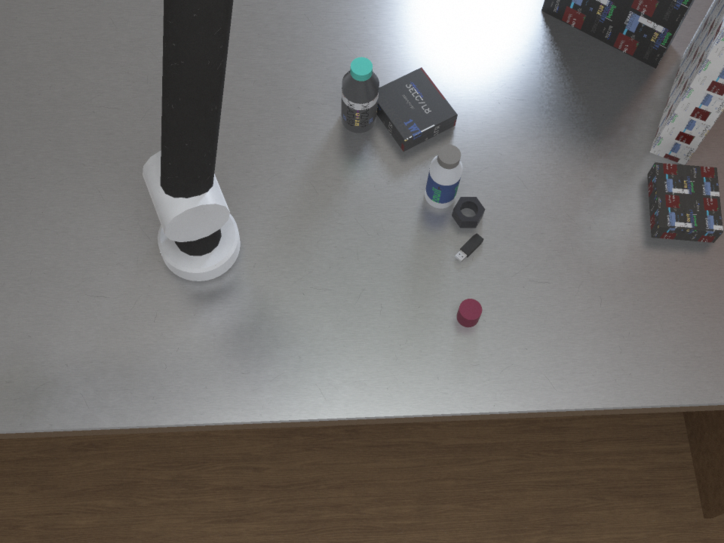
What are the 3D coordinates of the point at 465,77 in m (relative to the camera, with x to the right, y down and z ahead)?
(0.157, -0.293, 1.390)

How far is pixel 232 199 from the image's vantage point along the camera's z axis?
1.290 metres

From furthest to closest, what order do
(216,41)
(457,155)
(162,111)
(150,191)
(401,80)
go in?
(401,80) > (457,155) > (150,191) > (162,111) > (216,41)

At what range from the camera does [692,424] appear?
6.873 feet

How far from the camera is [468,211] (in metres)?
1.296

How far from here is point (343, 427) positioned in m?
2.104

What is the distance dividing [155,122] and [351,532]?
1070 mm

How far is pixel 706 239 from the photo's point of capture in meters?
1.281

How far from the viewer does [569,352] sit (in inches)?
47.83

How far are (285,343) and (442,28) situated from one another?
56.7cm

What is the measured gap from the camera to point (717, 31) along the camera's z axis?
114.6 cm

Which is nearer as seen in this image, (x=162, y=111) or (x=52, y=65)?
(x=162, y=111)

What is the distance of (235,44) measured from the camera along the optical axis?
1.400m

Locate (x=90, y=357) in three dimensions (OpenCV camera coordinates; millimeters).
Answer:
(-351, 111, 1188)

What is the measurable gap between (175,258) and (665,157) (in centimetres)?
71.6

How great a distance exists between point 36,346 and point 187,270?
0.217 m
